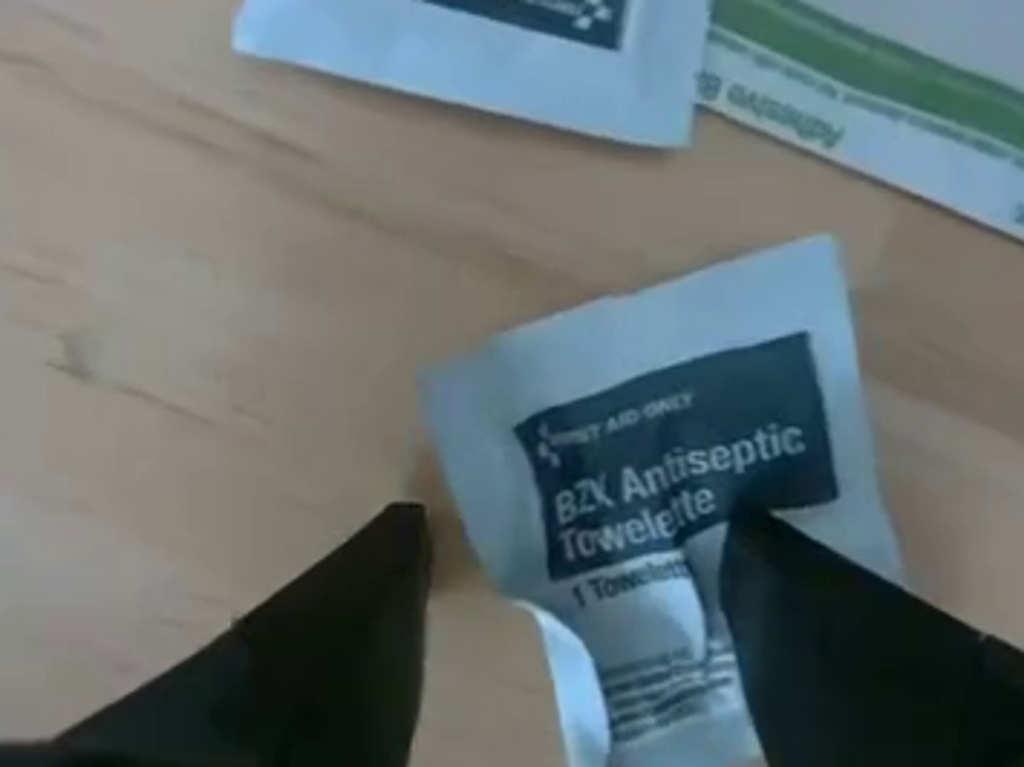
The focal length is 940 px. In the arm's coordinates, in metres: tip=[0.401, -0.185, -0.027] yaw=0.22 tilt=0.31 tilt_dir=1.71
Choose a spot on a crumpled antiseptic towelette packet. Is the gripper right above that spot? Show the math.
Crumpled antiseptic towelette packet: at (676, 497)
Going straight down, the gripper lands at: (598, 562)
Gap right in the picture ≈ 0.009 m
Gap up in the picture ≈ 0.007 m
Picture right, in the arm's axes = (cos(yaw), sin(yaw)) = (cos(0.22), sin(0.22)) = (0.976, 0.218)
Picture up, in the arm's axes = (-sin(yaw), cos(yaw)) = (-0.218, 0.976)
Move = gap right × picture right + gap up × picture up = 0.009 × (0.976, 0.218) + 0.007 × (-0.218, 0.976) = (0.007, 0.009) m
Target = tip + move = (0.401, -0.185) + (0.007, 0.009) = (0.408, -0.176) m
Length of the move = √(0.007² + 0.009²) = 0.011 m
Lined up (within 0.02 m)? 0.011 < 0.02, so yes
